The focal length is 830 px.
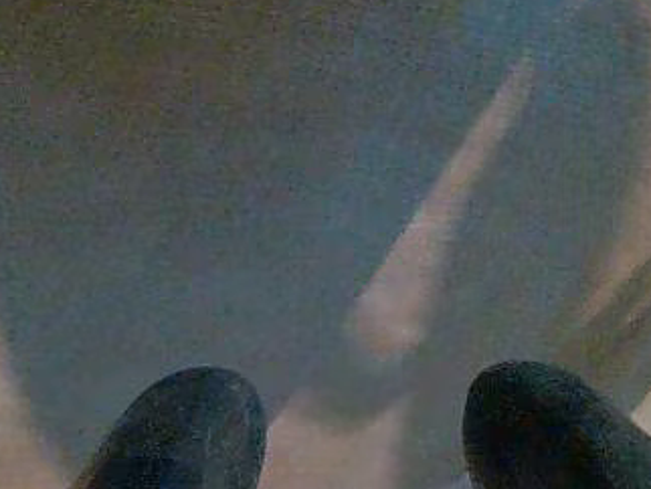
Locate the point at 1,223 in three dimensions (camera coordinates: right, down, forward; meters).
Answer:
(-0.051, -0.003, 0.129)

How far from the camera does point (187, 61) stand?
12.6 cm

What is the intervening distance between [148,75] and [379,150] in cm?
5.6

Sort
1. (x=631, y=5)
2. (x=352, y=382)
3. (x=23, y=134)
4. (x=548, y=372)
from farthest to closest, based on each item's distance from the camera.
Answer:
(x=352, y=382) > (x=631, y=5) > (x=23, y=134) > (x=548, y=372)

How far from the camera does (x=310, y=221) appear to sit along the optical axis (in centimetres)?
17.0

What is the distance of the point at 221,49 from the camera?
0.128 meters

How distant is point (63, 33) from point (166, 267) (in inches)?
2.20

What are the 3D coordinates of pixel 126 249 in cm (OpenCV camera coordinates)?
(-3.6, 0.1, 14.8)

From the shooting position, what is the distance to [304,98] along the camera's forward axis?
14.4 centimetres

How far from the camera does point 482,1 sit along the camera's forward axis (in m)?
0.151

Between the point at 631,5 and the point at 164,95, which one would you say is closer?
the point at 164,95

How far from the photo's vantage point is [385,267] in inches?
7.68

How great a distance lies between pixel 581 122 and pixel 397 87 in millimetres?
58

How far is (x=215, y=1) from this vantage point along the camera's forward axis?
0.121 metres

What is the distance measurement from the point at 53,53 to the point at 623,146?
144 millimetres

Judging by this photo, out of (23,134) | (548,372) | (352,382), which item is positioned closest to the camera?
(548,372)

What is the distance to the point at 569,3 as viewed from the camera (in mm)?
163

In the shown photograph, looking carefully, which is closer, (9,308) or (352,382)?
(9,308)

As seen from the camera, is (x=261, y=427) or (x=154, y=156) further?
(x=154, y=156)

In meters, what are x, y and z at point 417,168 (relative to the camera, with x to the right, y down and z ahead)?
(0.019, -0.015, 0.176)

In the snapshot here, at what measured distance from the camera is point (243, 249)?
0.540 ft

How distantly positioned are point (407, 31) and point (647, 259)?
14.4 cm

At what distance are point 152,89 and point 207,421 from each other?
6.0cm
